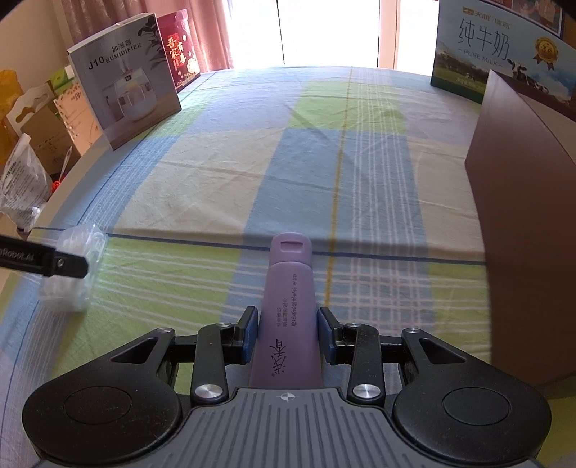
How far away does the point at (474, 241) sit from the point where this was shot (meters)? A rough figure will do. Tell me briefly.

The distance between the lens and the point at (474, 241) is 0.19 meters.

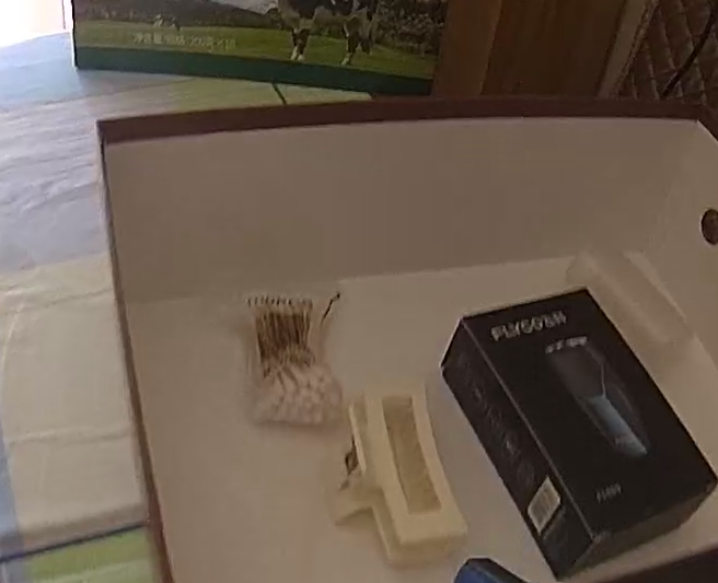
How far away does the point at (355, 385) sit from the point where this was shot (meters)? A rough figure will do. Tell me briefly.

The distance between the lens and the point at (355, 385) is 0.41 meters.

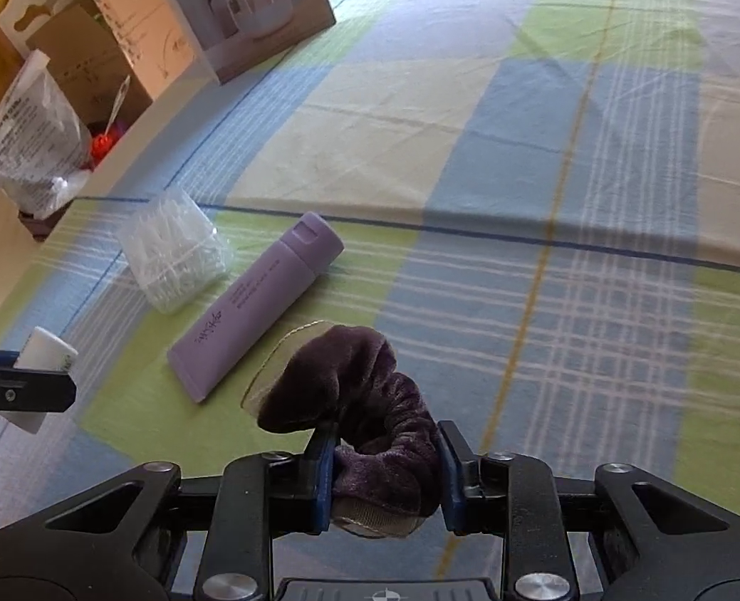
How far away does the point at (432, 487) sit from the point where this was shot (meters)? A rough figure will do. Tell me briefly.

The distance between the lens and the point at (432, 487) is 0.11 meters.

